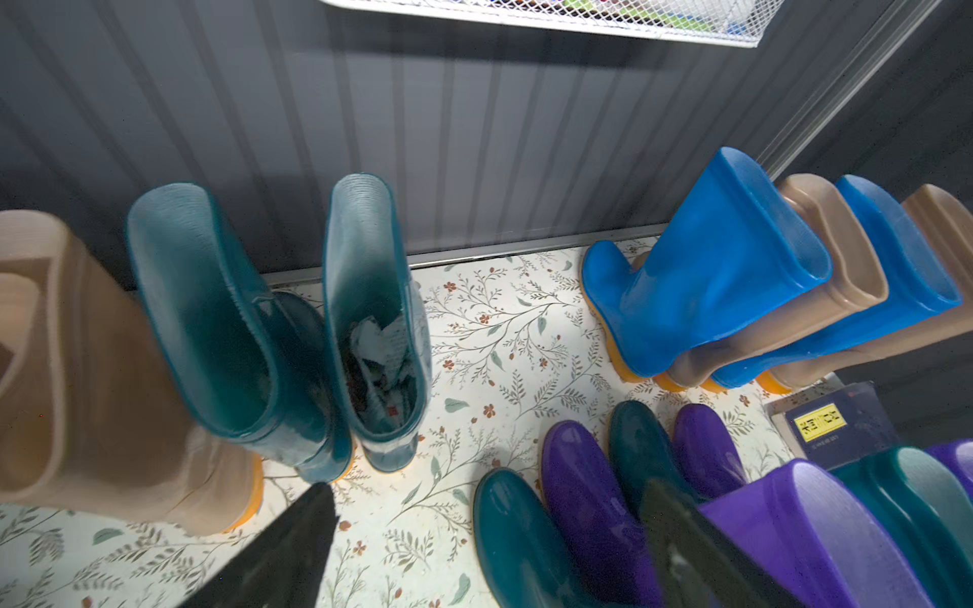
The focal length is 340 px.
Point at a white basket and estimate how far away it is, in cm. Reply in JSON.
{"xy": [717, 22], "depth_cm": 29.6}
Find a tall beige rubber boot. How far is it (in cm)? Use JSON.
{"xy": [106, 448], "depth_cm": 16.0}
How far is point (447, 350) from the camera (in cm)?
48.0
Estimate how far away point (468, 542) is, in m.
0.36
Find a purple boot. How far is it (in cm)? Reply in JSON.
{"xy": [603, 533], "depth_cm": 32.9}
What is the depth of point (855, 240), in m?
0.31
